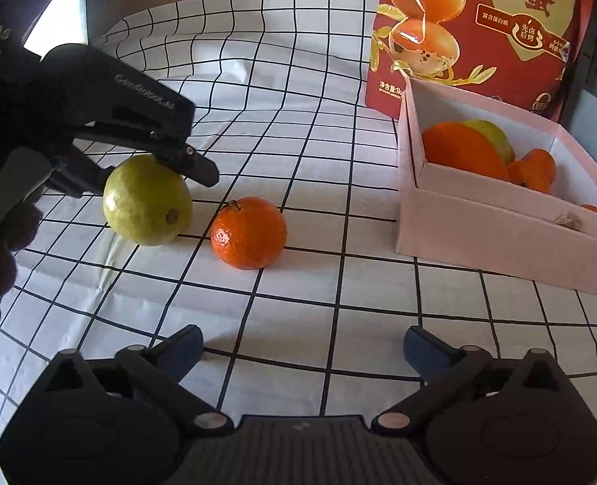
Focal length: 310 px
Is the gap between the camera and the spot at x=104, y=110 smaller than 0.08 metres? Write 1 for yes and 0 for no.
0
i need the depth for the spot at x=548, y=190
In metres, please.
0.172 metres
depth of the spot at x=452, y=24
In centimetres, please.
23.4 centimetres
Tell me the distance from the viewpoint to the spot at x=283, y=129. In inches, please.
12.7 inches
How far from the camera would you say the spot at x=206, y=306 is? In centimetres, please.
16.4 centimetres
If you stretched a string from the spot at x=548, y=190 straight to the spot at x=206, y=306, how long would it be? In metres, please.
0.246 metres
